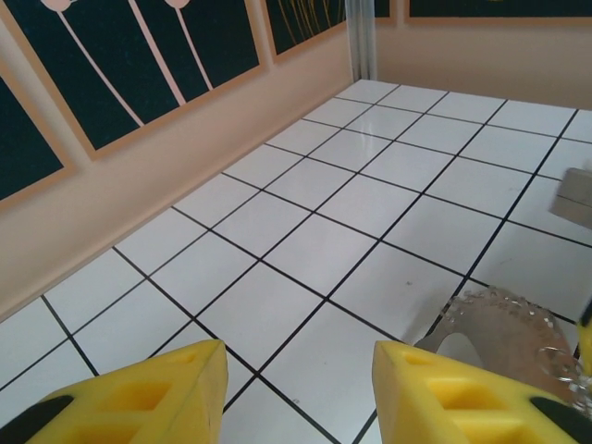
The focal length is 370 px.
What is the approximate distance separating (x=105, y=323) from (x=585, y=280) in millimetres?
487

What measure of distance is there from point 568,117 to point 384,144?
0.272m

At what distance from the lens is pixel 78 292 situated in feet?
1.468

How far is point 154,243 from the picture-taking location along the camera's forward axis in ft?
1.614

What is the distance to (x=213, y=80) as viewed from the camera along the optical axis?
1.893ft

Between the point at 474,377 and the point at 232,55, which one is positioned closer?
the point at 474,377

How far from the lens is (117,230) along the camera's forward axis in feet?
1.756

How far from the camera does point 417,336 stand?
32.6 centimetres

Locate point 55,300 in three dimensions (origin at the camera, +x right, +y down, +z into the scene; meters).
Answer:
(-0.294, 0.093, 0.445)

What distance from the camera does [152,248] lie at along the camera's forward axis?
1.595 feet

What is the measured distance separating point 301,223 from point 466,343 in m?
0.235

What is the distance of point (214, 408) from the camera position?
0.276 feet

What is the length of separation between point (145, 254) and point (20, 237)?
15.1 cm

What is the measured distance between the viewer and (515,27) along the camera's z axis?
1.955ft

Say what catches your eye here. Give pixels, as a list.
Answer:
- keyring [559,363]

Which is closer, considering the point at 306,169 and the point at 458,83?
the point at 306,169

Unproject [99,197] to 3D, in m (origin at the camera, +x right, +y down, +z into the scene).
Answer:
(-0.271, -0.037, 0.507)

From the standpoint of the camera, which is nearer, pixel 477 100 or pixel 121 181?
pixel 121 181
